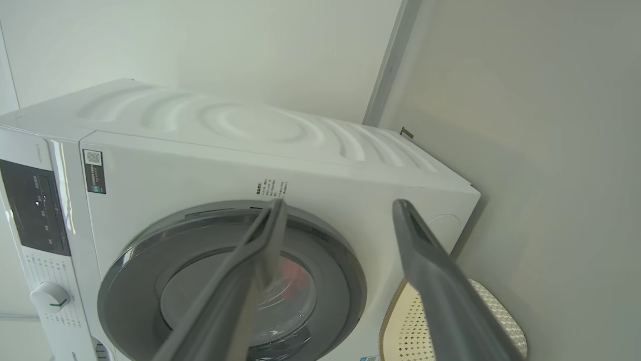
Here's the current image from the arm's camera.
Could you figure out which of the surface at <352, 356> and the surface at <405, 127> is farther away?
The surface at <405, 127>
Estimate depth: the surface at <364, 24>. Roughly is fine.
86 centimeters
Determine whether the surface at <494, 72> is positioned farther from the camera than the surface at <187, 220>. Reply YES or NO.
YES
